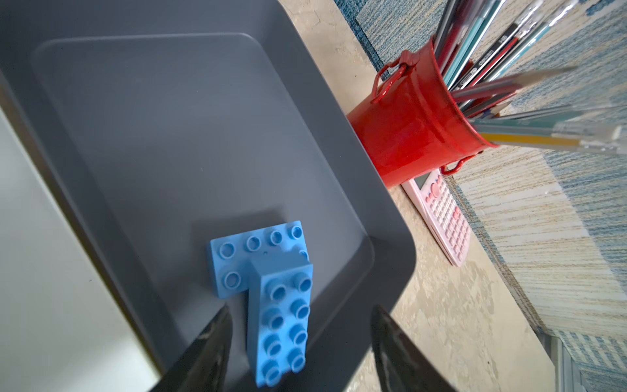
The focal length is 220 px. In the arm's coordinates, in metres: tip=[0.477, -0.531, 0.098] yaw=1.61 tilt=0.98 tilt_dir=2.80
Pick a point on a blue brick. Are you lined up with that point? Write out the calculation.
Blue brick: pixel (281, 322)
Spot straight below the gripper: (272, 311)
Gap right in the picture ≈ 0.006 m
Gap up in the picture ≈ -0.004 m
Picture right, in the arm's axes = (cos(yaw), sin(yaw)) = (cos(1.61), sin(1.61)) = (-0.039, 0.999)
Picture up, in the arm's axes = (-sin(yaw), cos(yaw)) = (-0.999, -0.039)
Move = gap right · picture right + gap up · picture up = 0.006 · (-0.039, 0.999) + (-0.004) · (-0.999, -0.039) = (0.004, 0.006) m
New position = tip + move = (0.477, -0.531) + (0.004, 0.006) = (0.481, -0.525) m
Length of the move = √(0.004² + 0.006²) = 0.007 m
Lined up (within 0.02 m)? 0.007 < 0.02, so yes
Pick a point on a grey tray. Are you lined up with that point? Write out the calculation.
Grey tray: pixel (170, 135)
Spot straight below the gripper: (272, 311)
Gap right in the picture ≈ -0.068 m
Gap up in the picture ≈ 0.104 m
Picture right, in the arm's axes = (cos(yaw), sin(yaw)) = (cos(1.61), sin(1.61)) = (-0.039, 0.999)
Picture up, in the arm's axes = (-sin(yaw), cos(yaw)) = (-0.999, -0.039)
Move = gap right · picture right + gap up · picture up = -0.068 · (-0.039, 0.999) + 0.104 · (-0.999, -0.039) = (-0.101, -0.072) m
New position = tip + move = (0.477, -0.531) + (-0.101, -0.072) = (0.376, -0.603) m
Length of the move = √((-0.101)² + (-0.072)²) = 0.124 m
Lined up (within 0.02 m)? 0.124 ≥ 0.02, so no
